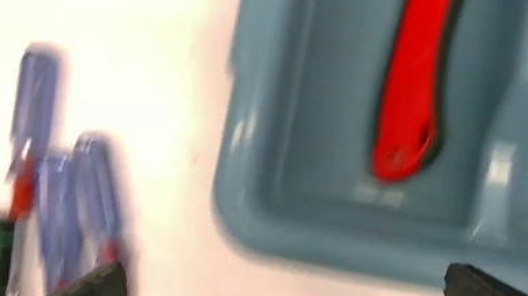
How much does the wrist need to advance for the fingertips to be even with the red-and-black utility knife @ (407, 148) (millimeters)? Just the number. 138
